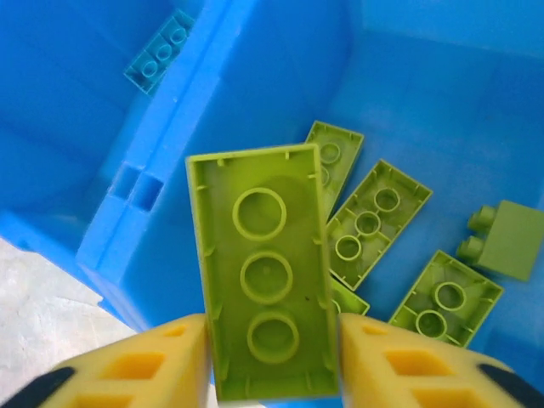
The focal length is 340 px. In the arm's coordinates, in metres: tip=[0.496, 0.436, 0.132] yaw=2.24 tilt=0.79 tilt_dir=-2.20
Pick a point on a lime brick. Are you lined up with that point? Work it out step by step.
Lime brick: at (264, 272)
Where the gripper would land, going straight down: (273, 331)
Offset right in the picture ~ 0.001 m
Offset up in the picture ~ 0.016 m
Picture right, in the arm's axes = (cos(yaw), sin(yaw)) = (cos(2.24), sin(2.24)) = (-0.620, 0.784)
Picture up, in the arm's axes = (-sin(yaw), cos(yaw)) = (-0.784, -0.620)
Move = offset right * picture right + offset up * picture up = 0.001 * (-0.620, 0.784) + 0.016 * (-0.784, -0.620) = (-0.013, -0.009) m
New position = tip + move = (0.496, 0.436) + (-0.013, -0.009) = (0.483, 0.427) m
Length of the move = sqrt((-0.013)**2 + (-0.009)**2) = 0.016 m
Lined up (within 0.02 m)? 0.016 < 0.02, so yes
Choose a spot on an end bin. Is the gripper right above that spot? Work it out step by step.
End bin: at (425, 43)
Where the gripper would land, going straight down: (273, 331)
Offset right in the picture ~ 0.075 m
Offset up in the picture ~ 0.161 m
Picture right, in the arm's axes = (cos(yaw), sin(yaw)) = (cos(2.24), sin(2.24)) = (-0.620, 0.784)
Picture up, in the arm's axes = (-sin(yaw), cos(yaw)) = (-0.784, -0.620)
Move = offset right * picture right + offset up * picture up = 0.075 * (-0.620, 0.784) + 0.161 * (-0.784, -0.620) = (-0.173, -0.041) m
New position = tip + move = (0.496, 0.436) + (-0.173, -0.041) = (0.323, 0.395) m
Length of the move = sqrt((-0.173)**2 + (-0.041)**2) = 0.178 m
Lined up (within 0.02 m)? 0.178 >= 0.02, so no
